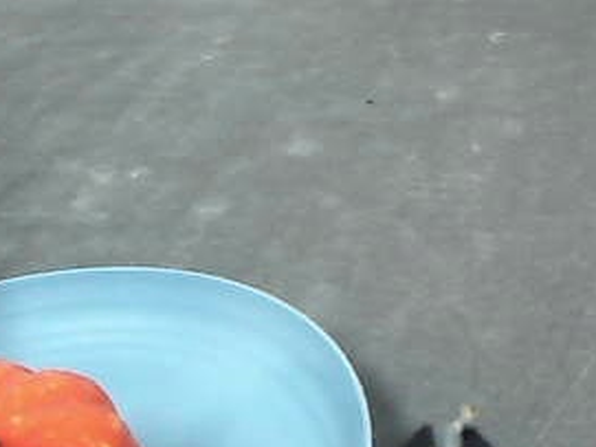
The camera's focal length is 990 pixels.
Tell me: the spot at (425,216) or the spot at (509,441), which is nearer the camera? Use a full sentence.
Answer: Looking at the spot at (425,216) and the spot at (509,441), what sits nearer the lens is the spot at (509,441).
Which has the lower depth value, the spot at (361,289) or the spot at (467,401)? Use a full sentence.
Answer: Comparing the spot at (361,289) and the spot at (467,401), the smaller distance from the camera belongs to the spot at (467,401).
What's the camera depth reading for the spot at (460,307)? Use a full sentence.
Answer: The spot at (460,307) is at a depth of 35.5 cm.
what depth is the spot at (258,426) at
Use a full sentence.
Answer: In this image, the depth of the spot at (258,426) is roughly 31.1 cm.
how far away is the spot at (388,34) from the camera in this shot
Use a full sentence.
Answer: In this image, the depth of the spot at (388,34) is roughly 59.1 cm.
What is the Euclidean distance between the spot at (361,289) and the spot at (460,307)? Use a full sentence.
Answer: Measured in 3D, the distance from the spot at (361,289) to the spot at (460,307) is 4.0 cm.
